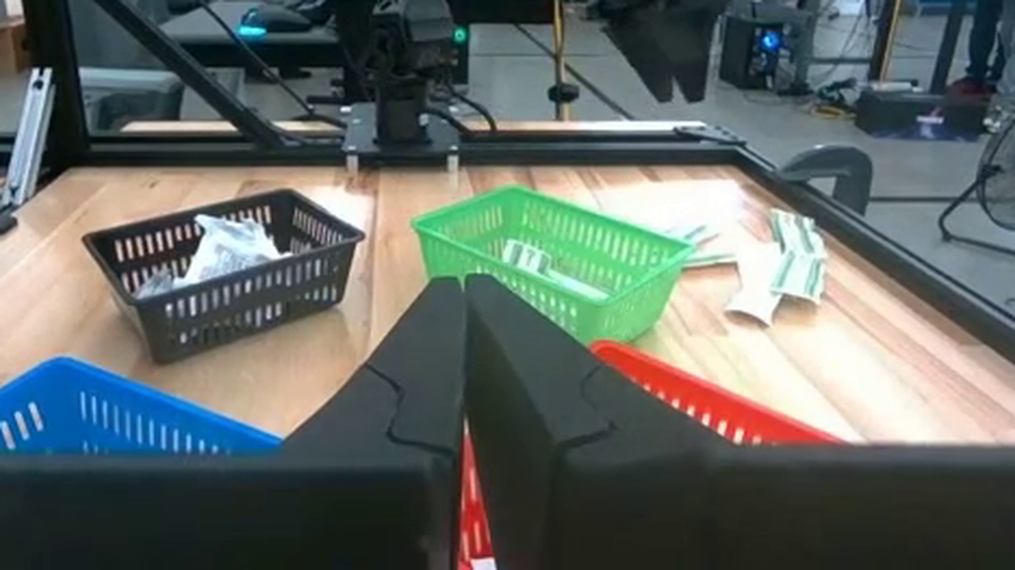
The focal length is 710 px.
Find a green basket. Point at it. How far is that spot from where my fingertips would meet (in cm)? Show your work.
Where the fingertips would meet: at (472, 303), depth: about 10.9 cm
Green basket: at (610, 254), depth: about 48.5 cm
Ahead = object depth - fingertip depth = 48.5 - 10.9 = 37.6 cm
Right of the fingertips: about 13.2 cm
Down from the fingertips: about 3.1 cm
Total distance = sqrt(ahead^2 + right^2 + down^2) = sqrt(37.6^2 + 13.2^2 + 3.1^2) = 40.0 cm
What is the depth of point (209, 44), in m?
1.230
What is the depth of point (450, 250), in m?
0.452
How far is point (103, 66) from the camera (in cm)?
143.3
